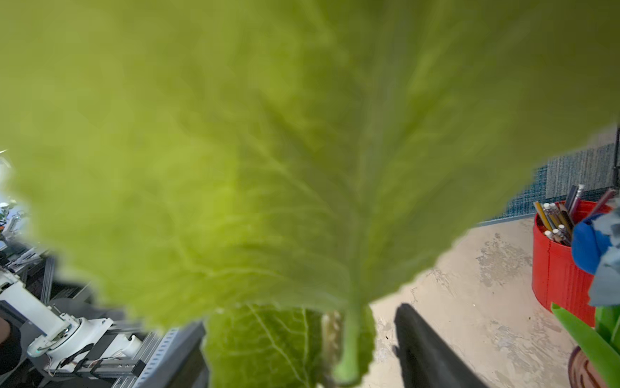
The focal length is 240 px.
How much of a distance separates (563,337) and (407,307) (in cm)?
49.7

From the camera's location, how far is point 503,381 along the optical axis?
37.3cm

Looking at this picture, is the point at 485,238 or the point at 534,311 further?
the point at 485,238

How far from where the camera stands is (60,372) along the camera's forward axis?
2.579 feet

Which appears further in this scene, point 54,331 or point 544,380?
point 54,331

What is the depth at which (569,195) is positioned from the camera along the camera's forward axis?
0.375 metres

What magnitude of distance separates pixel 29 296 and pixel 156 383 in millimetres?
1076

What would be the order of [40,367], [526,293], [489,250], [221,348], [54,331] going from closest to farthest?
[221,348] → [526,293] → [489,250] → [54,331] → [40,367]

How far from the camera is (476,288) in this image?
49.4 centimetres

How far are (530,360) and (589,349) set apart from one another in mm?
260

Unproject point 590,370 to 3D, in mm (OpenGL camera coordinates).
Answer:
(225, -132, -195)

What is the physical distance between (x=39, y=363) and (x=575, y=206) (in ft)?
4.852

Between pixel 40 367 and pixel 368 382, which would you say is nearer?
pixel 368 382

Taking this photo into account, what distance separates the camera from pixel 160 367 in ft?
0.222

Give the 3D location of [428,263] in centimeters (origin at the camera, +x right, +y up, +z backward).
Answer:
(3.6, -2.0, -7.3)

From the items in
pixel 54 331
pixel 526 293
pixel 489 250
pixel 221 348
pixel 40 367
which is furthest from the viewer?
pixel 40 367

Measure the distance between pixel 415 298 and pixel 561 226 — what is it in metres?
0.280

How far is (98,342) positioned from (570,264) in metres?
1.244

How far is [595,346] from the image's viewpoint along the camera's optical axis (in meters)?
0.189

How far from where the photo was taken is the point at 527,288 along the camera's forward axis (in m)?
0.456

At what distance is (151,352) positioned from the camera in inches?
28.25

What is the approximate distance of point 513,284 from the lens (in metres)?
0.472

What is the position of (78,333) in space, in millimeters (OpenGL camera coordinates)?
(-761, -428, -805)
